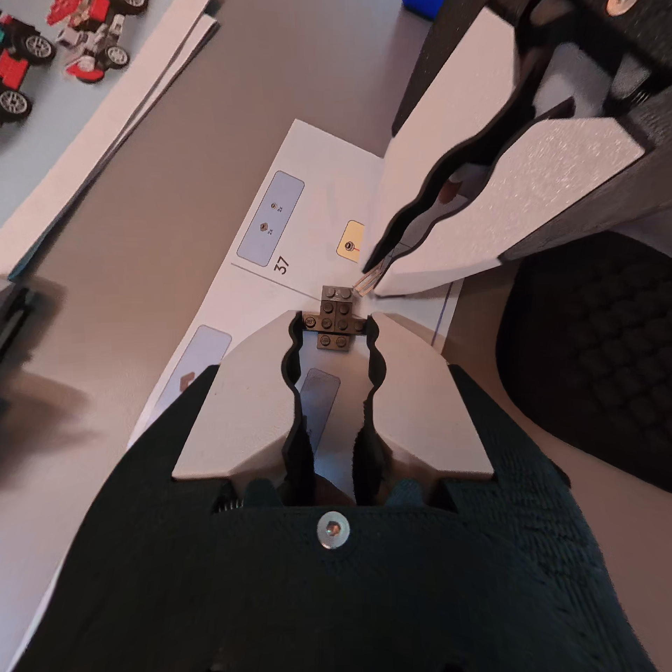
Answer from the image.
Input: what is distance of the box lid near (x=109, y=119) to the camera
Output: About 14.6 centimeters
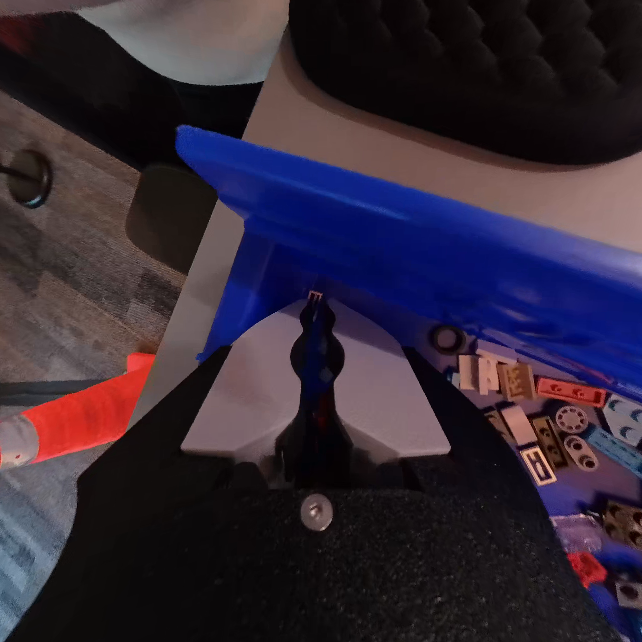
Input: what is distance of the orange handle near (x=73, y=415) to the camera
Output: About 74.7 centimeters
